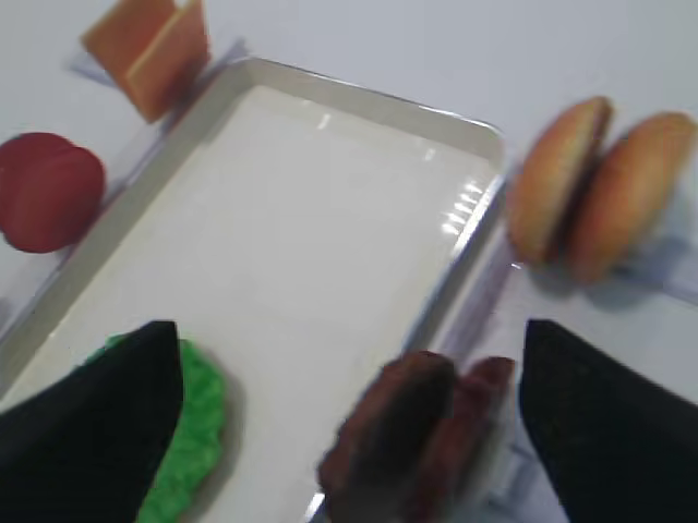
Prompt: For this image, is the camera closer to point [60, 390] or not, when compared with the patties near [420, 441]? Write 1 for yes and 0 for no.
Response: 1

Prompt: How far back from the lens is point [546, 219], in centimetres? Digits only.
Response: 25.9

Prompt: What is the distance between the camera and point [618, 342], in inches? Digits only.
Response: 11.4

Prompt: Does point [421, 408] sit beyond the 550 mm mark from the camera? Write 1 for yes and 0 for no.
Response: 0

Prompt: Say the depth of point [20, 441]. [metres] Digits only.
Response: 0.070

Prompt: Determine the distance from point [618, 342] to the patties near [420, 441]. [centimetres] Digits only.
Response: 13.7

